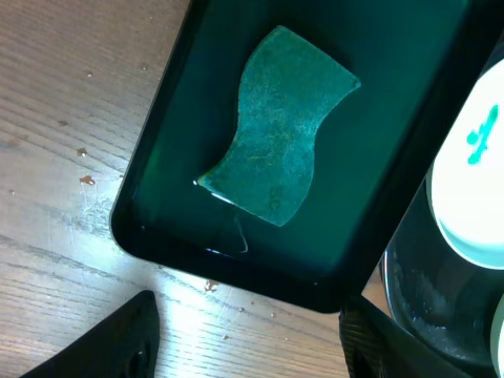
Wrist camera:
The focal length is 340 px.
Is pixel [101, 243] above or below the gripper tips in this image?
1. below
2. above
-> 2.
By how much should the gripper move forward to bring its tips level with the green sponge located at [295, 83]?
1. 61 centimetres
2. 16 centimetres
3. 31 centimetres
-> 2.
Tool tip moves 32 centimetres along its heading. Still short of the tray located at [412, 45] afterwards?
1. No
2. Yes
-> 1.
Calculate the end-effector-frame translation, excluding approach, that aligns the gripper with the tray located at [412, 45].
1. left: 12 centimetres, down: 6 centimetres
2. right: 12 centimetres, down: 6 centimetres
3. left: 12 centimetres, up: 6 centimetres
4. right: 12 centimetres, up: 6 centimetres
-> 4.
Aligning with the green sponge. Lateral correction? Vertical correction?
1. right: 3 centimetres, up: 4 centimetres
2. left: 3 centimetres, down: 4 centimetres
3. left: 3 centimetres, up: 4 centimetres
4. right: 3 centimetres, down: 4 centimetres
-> 1.
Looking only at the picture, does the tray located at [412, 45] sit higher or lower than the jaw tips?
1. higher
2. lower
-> 1.
